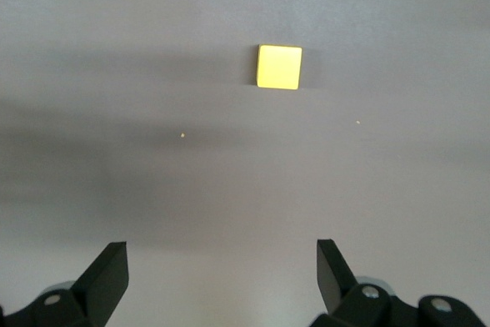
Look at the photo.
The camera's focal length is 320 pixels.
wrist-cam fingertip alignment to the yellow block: right by 54 mm, up by 113 mm
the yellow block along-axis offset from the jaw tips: 224 mm
